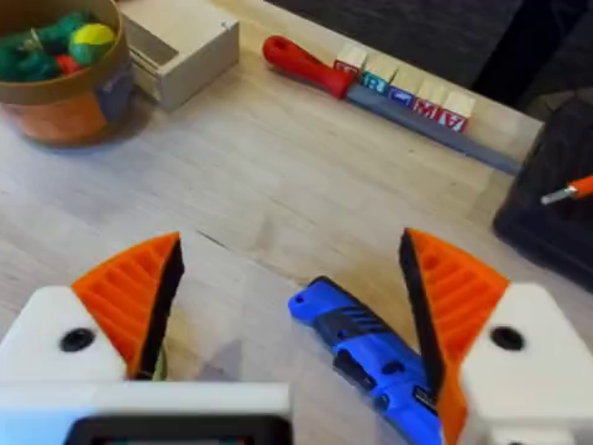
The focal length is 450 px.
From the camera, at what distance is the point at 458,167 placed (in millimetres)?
477

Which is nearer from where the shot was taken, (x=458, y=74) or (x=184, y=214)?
(x=184, y=214)

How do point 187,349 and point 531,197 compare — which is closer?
point 187,349

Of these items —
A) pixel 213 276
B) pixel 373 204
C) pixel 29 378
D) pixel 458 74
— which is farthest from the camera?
pixel 458 74

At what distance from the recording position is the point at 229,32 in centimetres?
47.2

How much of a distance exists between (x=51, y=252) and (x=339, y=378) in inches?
10.45

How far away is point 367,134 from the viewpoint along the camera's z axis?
486mm

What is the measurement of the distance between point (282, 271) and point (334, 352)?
93 mm

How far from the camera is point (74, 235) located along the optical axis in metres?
0.394

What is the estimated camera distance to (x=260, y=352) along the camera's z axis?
0.365 metres

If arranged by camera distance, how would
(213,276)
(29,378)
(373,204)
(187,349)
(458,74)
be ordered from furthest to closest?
(458,74), (373,204), (213,276), (187,349), (29,378)

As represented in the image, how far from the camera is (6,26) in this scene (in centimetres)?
40.7

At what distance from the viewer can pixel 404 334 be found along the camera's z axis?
1.265ft

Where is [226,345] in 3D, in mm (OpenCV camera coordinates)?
(-56, 99, 365)

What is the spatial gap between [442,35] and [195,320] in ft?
6.324

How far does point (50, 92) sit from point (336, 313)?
11.23 inches

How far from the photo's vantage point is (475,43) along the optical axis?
1.924m

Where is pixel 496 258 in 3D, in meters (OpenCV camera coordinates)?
(0.187, 0.034, 0.430)

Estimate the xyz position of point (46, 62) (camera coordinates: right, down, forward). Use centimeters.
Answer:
(-22.2, -14.2, 39.1)

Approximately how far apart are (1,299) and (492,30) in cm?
214.6

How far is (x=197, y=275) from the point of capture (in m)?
0.389

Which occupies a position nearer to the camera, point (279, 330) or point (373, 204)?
point (279, 330)

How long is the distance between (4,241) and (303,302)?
263 millimetres
